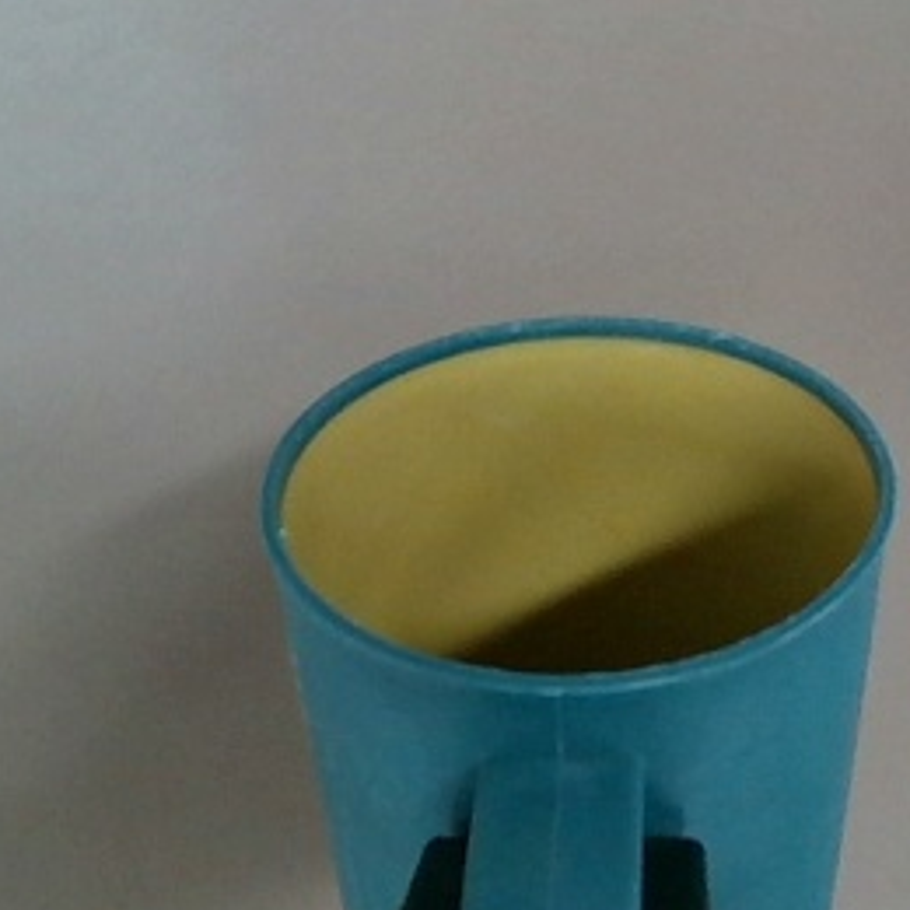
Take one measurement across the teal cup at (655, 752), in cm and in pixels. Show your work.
True size ≈ 6.7 cm
Endpoints: (330, 824), (860, 708)
Size in the image = √((860 - 330)² + (824 - 708)²) = 543 px
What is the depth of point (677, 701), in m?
0.145
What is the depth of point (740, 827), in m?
0.157
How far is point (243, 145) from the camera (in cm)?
39.0
